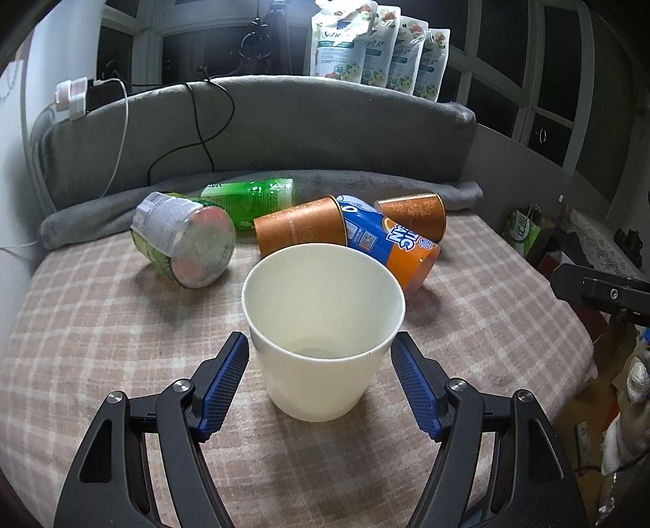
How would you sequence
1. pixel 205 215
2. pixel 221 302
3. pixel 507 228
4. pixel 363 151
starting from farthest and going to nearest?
pixel 507 228
pixel 363 151
pixel 221 302
pixel 205 215

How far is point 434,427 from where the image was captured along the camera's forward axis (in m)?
0.062

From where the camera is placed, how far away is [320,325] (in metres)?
0.162

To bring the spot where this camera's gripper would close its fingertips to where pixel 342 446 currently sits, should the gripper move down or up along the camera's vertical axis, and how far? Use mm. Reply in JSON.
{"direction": "down", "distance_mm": 82}

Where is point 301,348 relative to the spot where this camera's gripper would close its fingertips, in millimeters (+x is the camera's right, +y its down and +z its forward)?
(-12, 18, 32)

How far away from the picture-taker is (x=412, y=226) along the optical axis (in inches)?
11.31

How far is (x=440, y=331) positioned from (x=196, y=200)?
256mm

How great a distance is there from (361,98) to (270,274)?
334 mm

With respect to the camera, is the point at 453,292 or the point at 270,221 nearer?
the point at 270,221

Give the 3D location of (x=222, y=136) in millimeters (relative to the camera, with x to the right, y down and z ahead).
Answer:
(-140, -191, 302)

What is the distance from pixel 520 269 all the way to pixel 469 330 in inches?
8.03

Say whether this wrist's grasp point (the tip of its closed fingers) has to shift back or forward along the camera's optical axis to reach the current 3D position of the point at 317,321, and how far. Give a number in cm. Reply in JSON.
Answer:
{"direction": "forward", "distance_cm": 2.9}

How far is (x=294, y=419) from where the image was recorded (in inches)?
5.81

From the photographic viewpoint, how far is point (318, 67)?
373mm

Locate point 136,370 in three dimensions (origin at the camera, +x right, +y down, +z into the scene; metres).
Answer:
(-0.150, 0.082, 0.152)

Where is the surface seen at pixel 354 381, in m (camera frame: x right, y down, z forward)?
(0.015, 0.049, 0.101)

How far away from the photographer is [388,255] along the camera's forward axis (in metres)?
0.219

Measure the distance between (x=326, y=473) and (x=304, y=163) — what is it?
0.386m

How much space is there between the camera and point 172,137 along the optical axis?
277mm

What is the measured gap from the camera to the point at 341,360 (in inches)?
3.33

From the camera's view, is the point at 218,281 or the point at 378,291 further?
the point at 218,281

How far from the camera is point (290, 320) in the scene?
153 millimetres

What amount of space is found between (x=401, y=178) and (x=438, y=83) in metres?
0.309

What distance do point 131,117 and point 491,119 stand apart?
6.017 feet

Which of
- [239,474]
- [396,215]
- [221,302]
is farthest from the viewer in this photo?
[396,215]

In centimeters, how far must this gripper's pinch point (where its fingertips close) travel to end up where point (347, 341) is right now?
3.7

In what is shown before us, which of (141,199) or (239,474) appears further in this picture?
(141,199)
